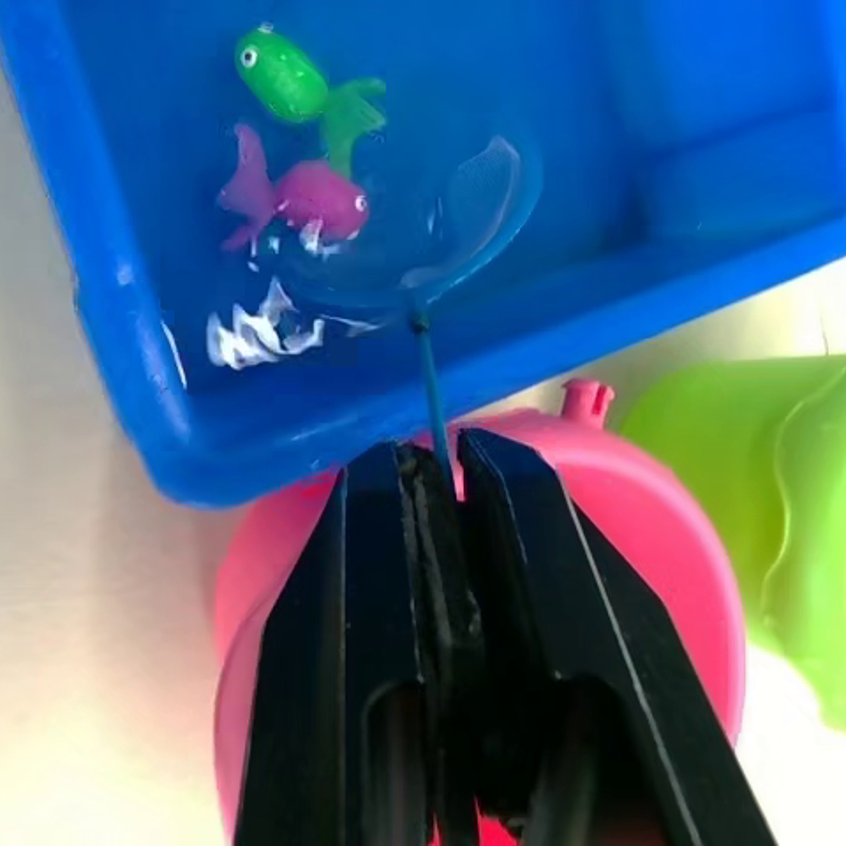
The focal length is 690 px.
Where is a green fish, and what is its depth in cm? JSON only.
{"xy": [293, 80], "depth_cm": 16.7}
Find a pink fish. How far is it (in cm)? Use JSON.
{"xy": [293, 192], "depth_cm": 17.3}
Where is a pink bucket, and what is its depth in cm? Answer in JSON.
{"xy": [653, 527], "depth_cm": 15.8}
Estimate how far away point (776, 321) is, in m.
0.27
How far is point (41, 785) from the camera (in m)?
0.18
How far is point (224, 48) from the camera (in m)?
0.17
